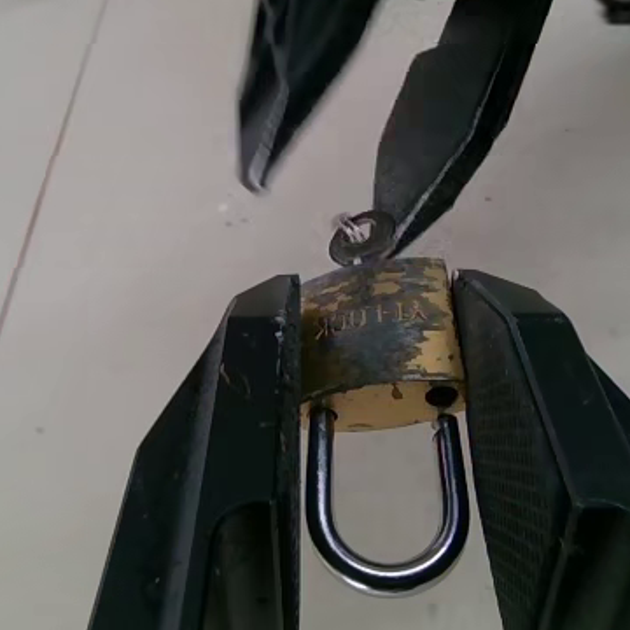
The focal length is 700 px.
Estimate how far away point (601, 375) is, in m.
0.072
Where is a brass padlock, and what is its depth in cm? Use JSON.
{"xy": [384, 363], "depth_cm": 8.7}
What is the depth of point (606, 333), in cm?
21.1
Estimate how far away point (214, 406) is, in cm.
6.7
